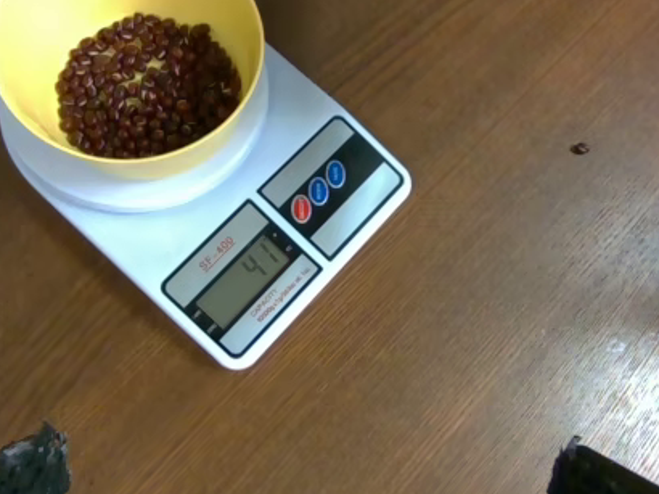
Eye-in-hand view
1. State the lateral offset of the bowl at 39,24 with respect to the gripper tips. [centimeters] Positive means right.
-13
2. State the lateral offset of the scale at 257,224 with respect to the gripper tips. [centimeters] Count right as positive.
-3
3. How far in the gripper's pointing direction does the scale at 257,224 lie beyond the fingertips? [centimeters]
20
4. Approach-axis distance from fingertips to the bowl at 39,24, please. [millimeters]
204
